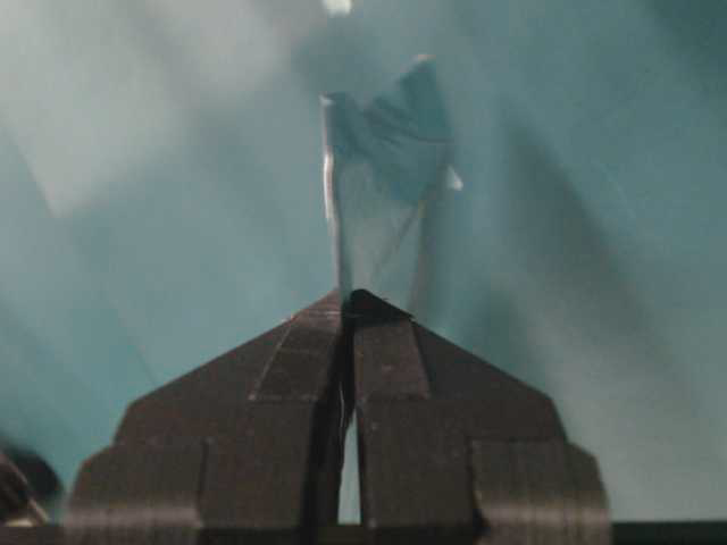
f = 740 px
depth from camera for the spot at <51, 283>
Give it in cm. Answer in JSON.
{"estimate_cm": 39.6}
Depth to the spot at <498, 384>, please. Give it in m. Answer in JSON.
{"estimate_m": 0.095}
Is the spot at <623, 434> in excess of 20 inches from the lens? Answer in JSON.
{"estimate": false}
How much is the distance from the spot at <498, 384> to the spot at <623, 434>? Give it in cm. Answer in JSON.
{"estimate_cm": 25.9}
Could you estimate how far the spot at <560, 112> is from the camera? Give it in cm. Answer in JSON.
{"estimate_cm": 30.4}
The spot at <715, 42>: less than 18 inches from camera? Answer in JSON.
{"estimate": true}
